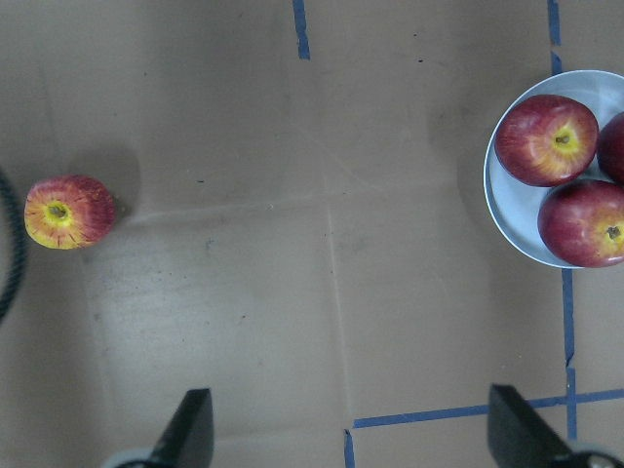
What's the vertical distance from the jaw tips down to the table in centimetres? The tips are 29.3cm up.
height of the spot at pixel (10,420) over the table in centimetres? Its height is 0.0cm.
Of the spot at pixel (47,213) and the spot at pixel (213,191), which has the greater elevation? It's the spot at pixel (47,213).
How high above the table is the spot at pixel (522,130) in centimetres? Its height is 6.5cm.
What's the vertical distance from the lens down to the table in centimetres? It's 44.4cm up.
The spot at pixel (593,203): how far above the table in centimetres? Its height is 6.4cm.
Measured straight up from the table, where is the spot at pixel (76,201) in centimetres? It's 5.2cm up.
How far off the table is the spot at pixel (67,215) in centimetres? It's 5.5cm up.
